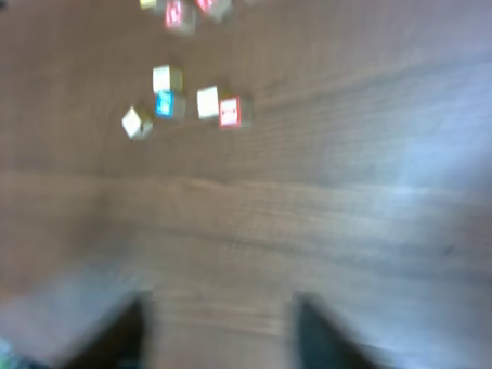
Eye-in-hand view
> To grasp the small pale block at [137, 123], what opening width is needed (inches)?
About 1.7 inches.
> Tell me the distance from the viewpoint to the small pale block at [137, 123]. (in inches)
About 20.0 inches.
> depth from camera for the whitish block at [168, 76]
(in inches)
About 18.5 inches.
